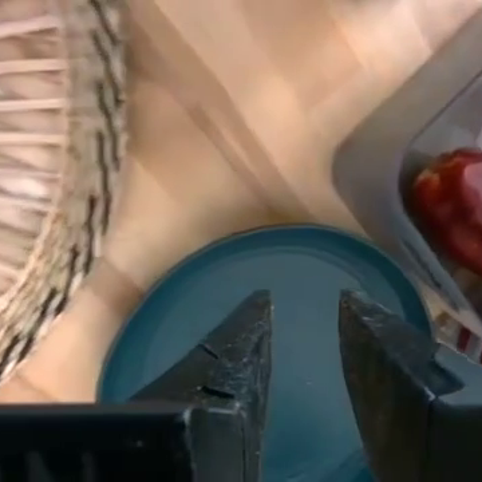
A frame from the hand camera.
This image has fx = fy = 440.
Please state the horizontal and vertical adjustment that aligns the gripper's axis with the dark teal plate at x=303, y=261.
Right 0.7 centimeters and down 4.6 centimeters.

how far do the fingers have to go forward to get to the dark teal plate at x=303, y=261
13.5 centimeters.

